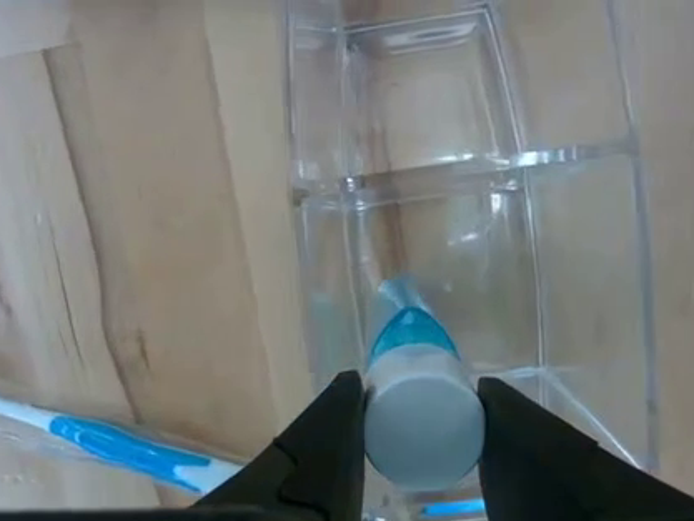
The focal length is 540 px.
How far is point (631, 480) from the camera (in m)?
0.065
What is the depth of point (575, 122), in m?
0.173
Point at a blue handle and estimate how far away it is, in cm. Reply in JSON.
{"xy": [104, 440], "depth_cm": 19.3}
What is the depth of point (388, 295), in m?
0.183
